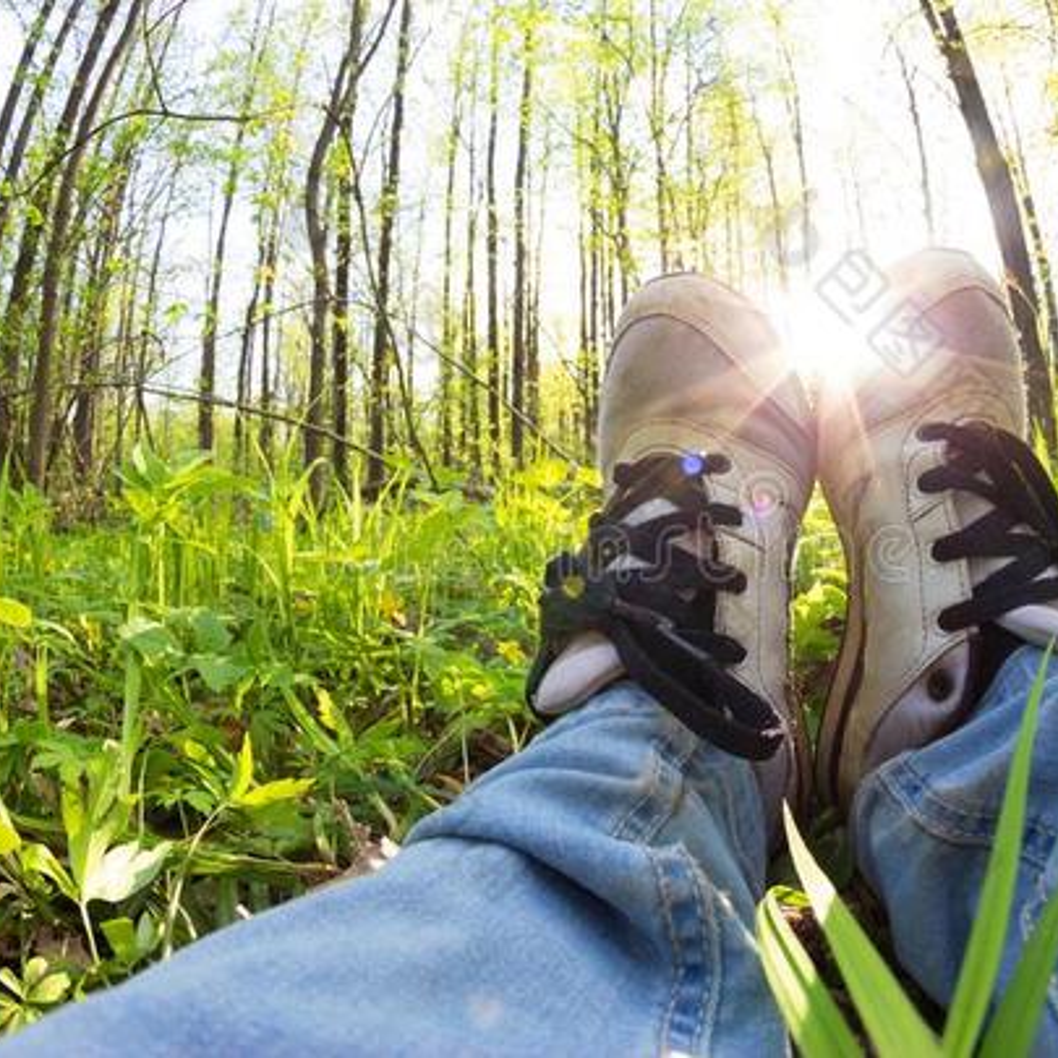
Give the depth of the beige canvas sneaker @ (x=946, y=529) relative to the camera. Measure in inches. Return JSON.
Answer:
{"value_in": 23.7}
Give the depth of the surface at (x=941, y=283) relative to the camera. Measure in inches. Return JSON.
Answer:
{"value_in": 29.9}
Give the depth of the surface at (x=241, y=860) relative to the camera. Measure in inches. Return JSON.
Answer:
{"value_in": 18.1}
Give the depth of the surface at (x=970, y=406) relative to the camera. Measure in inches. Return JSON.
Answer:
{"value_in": 27.9}
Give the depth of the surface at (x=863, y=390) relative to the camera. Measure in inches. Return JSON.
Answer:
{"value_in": 28.7}
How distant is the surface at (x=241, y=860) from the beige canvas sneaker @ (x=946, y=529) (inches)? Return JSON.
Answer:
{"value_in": 14.7}
